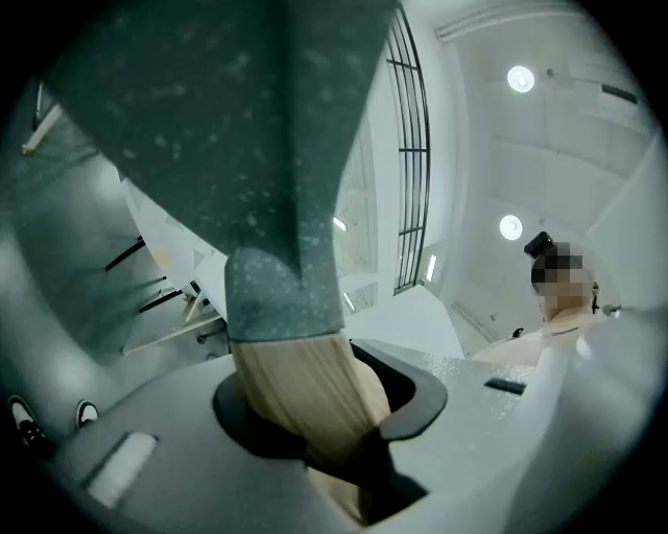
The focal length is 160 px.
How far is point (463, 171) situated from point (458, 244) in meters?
1.80

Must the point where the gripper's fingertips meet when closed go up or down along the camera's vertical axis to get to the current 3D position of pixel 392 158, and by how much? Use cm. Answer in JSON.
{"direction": "up", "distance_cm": 160.4}

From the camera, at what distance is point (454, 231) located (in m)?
3.34

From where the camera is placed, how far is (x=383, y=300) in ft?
11.17

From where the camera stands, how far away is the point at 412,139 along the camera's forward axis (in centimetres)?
200.5

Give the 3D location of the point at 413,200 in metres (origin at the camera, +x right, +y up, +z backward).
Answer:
(1.452, 1.172, -2.569)

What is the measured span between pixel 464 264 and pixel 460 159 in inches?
115.05

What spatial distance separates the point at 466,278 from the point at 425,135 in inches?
166.55

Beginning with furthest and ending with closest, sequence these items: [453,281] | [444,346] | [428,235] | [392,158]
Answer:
[453,281] → [428,235] → [444,346] → [392,158]

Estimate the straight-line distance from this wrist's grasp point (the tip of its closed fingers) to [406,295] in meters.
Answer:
3.83

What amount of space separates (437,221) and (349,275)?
241.1 cm

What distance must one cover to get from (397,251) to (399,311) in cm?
130.9

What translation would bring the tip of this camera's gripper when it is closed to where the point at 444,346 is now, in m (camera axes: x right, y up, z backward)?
(1.985, -1.431, -2.211)

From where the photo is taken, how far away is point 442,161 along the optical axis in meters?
2.41

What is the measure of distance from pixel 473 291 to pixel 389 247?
366.5cm

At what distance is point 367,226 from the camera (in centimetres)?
312.9

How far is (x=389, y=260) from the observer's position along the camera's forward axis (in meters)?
2.86

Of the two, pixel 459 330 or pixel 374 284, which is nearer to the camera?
pixel 374 284

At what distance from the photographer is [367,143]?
72.56 inches

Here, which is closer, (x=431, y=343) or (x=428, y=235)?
(x=431, y=343)

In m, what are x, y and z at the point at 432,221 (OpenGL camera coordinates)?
(2.181, 0.963, -3.088)

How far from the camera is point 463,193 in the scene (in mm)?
2729

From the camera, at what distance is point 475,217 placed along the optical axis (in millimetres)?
3050

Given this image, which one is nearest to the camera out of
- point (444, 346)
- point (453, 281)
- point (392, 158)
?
point (392, 158)

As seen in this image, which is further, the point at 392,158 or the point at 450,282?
the point at 450,282

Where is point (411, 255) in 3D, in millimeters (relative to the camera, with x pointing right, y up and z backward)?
(1701, 220, -3234)
